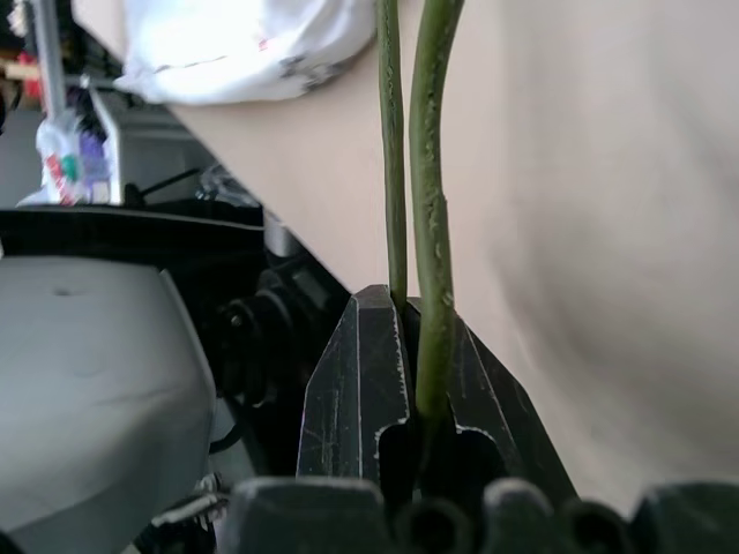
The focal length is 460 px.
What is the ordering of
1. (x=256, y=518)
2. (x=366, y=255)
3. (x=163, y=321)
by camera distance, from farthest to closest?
(x=163, y=321), (x=366, y=255), (x=256, y=518)

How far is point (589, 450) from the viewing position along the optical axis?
0.353 ft

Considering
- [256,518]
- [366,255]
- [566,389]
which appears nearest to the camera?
[256,518]

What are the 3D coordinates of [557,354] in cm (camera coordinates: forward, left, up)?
(11.1, -4.7, -1.9)

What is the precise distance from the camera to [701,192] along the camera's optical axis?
0.08 m

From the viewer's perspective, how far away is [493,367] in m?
0.07

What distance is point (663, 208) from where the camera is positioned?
0.09m

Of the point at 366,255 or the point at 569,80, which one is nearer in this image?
the point at 569,80

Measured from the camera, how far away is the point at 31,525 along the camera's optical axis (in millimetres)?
186

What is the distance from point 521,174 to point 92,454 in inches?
8.33

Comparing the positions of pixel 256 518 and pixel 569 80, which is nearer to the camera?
pixel 256 518

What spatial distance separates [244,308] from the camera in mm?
312

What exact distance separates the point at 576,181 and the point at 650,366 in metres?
0.04

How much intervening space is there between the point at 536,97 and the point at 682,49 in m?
0.03

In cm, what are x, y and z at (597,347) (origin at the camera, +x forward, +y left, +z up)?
(10.3, -5.3, -1.6)

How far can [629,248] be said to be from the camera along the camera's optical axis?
95 mm

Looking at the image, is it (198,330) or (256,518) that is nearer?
(256,518)

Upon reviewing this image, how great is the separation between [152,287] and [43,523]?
0.441 ft

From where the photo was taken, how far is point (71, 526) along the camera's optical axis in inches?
7.70

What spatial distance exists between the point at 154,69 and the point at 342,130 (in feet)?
0.61

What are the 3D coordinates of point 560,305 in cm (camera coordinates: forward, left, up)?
(10.8, -4.7, -0.7)

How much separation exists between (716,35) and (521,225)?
0.05 m

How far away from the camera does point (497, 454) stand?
0.06 meters
